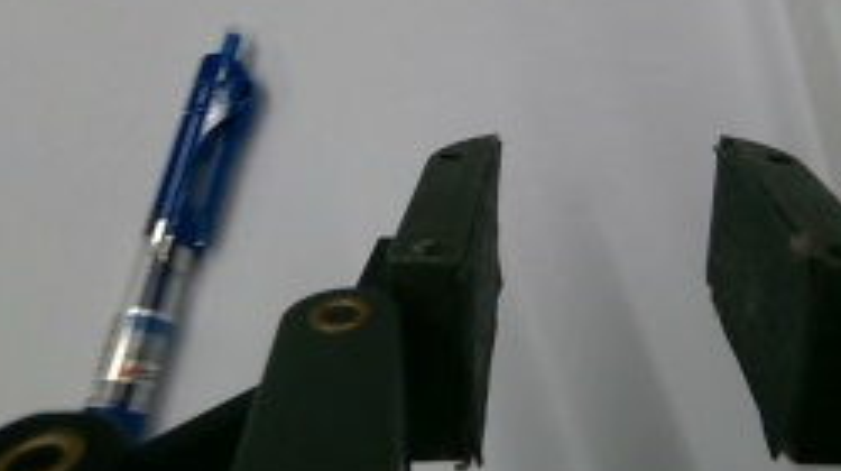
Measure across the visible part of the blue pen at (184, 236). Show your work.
Real size ≈ 1.3 cm
Endpoints: (148, 224), (205, 244)
Size in the image = √((205 − 148)² + (244 − 224)²) = 60 px
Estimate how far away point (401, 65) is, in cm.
19.4
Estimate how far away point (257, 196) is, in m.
0.179
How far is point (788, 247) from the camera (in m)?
0.076
